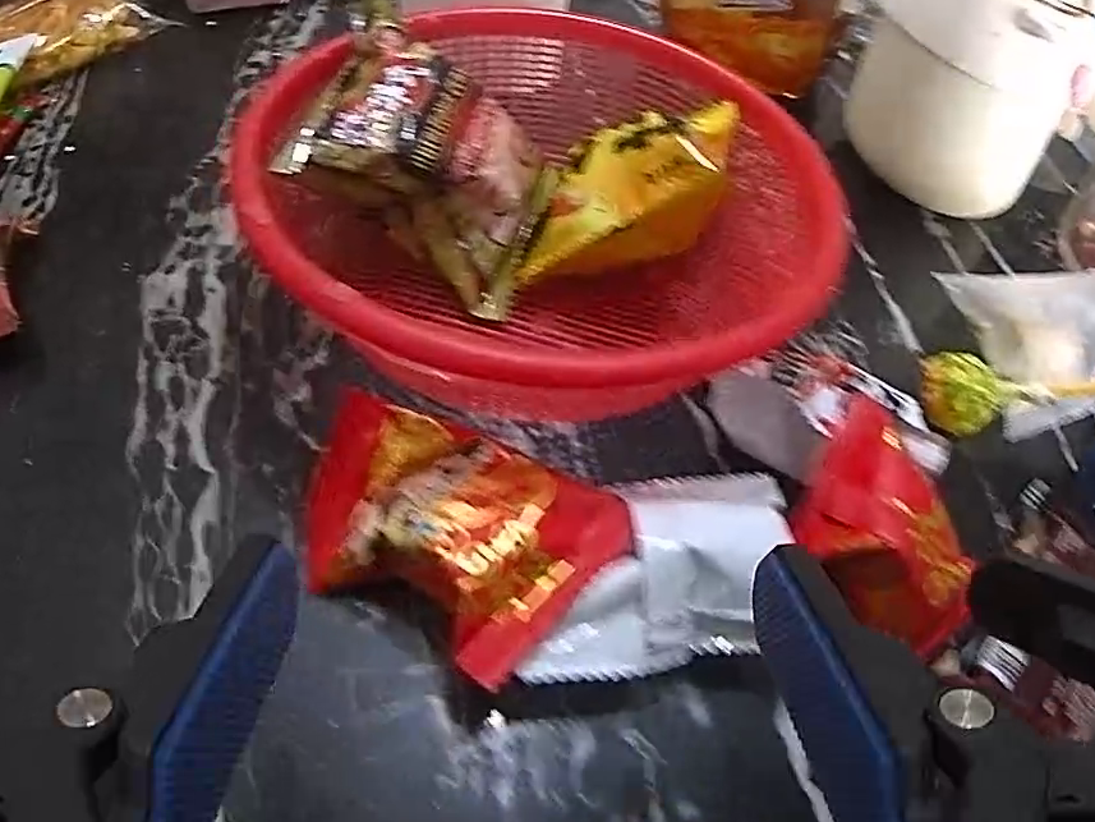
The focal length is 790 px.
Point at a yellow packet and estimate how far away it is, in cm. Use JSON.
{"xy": [638, 192], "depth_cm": 23.4}
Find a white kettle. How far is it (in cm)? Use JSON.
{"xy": [985, 47], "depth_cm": 25.3}
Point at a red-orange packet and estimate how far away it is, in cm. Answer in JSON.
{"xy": [418, 497], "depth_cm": 17.4}
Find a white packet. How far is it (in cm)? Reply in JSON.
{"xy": [1057, 325], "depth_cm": 24.1}
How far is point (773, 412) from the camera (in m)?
0.20
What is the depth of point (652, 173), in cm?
23.3
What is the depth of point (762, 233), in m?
0.24
